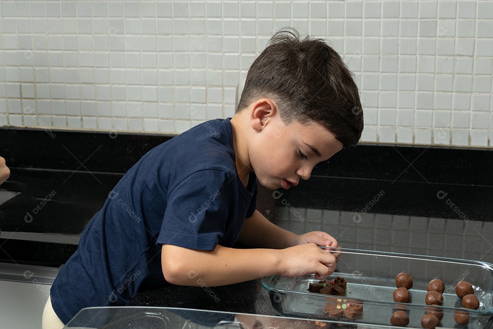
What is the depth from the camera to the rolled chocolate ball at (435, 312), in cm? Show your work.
Edges: (428, 308), (443, 316)
Real span across the line of sight: about 2.4 cm
Span in the image = sqrt((443 - 428)^2 + (316 - 308)^2) = 17 px
Focal length: about 500 px
Depth = focal length * real span / span in the image = 500 * 2.4 / 17 = 70.6 cm
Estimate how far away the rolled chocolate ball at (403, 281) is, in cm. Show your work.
Edges: (395, 281), (413, 281)
Real span across the line of sight: about 3.1 cm
Span in the image = 413 - 395 = 18 px
Depth = focal length * real span / span in the image = 500 * 3.1 / 18 = 86.1 cm
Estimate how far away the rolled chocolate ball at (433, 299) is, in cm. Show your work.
Edges: (425, 298), (443, 298)
Real span across the line of sight: about 3.0 cm
Span in the image = 443 - 425 = 18 px
Depth = focal length * real span / span in the image = 500 * 3.0 / 18 = 83.3 cm
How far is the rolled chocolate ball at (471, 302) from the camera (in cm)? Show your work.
Edges: (461, 302), (479, 302)
Real span across the line of sight: about 2.8 cm
Span in the image = 479 - 461 = 18 px
Depth = focal length * real span / span in the image = 500 * 2.8 / 18 = 77.8 cm
